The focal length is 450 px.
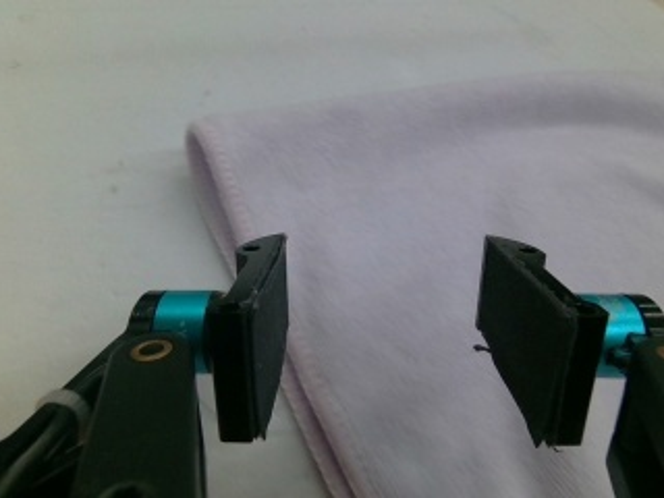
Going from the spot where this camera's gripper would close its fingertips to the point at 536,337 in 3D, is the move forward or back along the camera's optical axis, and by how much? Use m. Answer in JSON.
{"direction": "back", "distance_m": 0.036}

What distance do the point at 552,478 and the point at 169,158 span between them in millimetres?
162

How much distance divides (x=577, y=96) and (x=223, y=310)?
0.877 ft

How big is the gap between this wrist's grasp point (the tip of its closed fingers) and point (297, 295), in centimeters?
3.8

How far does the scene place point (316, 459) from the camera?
0.382 ft

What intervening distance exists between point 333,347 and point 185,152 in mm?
89

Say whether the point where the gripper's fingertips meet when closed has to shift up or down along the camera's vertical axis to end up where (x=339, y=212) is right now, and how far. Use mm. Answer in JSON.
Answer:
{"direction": "up", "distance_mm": 21}

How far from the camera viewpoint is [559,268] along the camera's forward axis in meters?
0.176

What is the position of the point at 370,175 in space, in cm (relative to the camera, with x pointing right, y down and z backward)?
(1.6, -3.0, -18.3)

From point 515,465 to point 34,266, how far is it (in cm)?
14.9

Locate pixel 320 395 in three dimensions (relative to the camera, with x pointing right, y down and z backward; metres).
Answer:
(-0.003, 0.041, -0.126)

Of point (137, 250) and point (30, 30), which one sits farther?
point (30, 30)

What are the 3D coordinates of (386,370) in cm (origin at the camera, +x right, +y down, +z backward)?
(1.7, 3.6, -13.5)

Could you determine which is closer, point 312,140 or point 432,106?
point 312,140

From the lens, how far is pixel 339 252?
0.516 feet

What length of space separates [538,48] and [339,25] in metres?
0.137

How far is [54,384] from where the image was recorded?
0.371 feet

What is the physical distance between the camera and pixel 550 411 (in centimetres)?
7.2

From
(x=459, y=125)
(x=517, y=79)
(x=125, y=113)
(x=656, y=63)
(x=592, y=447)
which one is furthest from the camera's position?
(x=656, y=63)

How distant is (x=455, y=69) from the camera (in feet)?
0.815

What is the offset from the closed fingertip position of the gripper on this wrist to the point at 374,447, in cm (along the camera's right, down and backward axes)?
(0.0, 4.6, -0.8)

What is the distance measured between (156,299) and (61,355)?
0.191 feet

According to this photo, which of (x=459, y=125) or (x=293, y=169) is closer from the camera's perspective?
(x=293, y=169)

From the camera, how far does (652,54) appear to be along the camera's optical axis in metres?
0.330

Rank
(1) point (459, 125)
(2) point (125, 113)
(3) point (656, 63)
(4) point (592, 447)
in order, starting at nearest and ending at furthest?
(4) point (592, 447), (2) point (125, 113), (1) point (459, 125), (3) point (656, 63)

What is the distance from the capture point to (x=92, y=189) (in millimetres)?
149

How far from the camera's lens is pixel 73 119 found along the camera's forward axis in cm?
16.5
